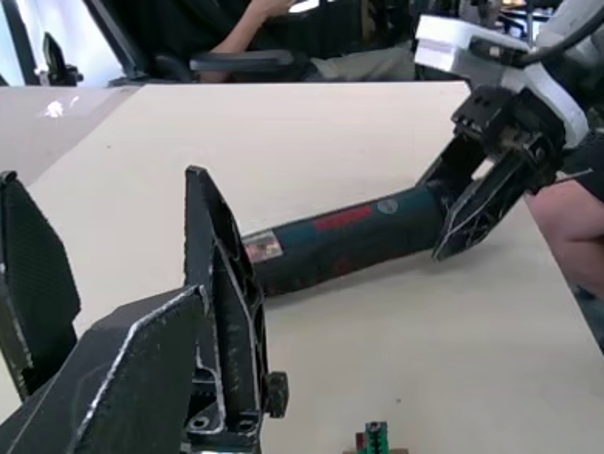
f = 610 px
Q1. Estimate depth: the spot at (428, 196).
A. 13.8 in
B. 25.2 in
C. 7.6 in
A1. A

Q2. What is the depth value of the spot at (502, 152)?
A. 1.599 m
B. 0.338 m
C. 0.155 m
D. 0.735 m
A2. B

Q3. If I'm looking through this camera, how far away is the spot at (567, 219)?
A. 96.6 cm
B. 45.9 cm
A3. A

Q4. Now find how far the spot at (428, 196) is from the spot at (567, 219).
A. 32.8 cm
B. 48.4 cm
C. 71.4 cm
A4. C

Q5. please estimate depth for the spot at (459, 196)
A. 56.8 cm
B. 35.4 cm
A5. B

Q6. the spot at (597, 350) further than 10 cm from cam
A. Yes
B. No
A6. A

